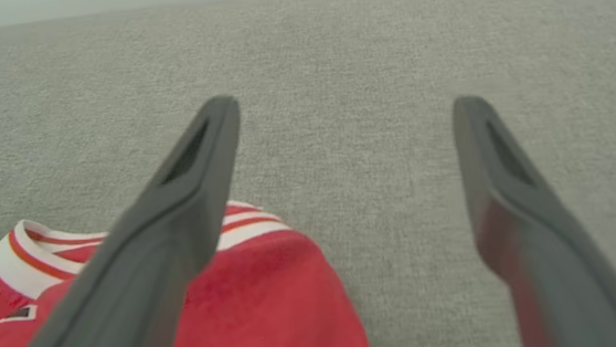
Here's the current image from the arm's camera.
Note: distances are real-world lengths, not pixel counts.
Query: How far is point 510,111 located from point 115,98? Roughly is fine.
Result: roughly 24 cm
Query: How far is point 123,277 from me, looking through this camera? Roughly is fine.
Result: roughly 7 cm
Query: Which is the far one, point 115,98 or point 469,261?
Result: point 115,98
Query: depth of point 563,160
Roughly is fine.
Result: roughly 26 cm
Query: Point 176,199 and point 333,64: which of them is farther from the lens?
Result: point 333,64
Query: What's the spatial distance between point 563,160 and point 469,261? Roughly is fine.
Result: roughly 8 cm
